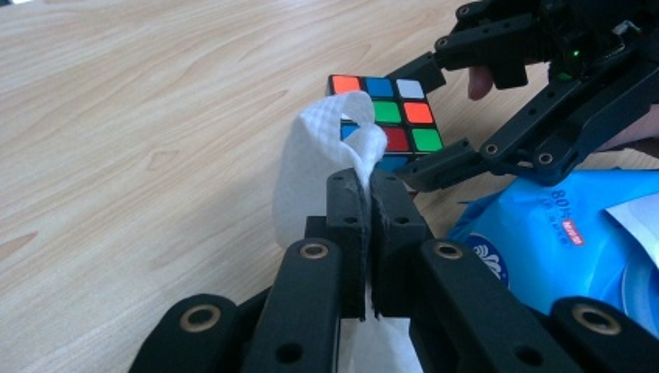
depth separation point x=557, y=182 to point x=163, y=151: 2.5 in
camera depth of the cube at x=392, y=117: 7.0 in
farther object (point x=111, y=56 | point x=473, y=42): point x=111, y=56
point x=34, y=221 z distance from camera: 7.0 in
lens-to-point x=17, y=233 distance: 6.9 in
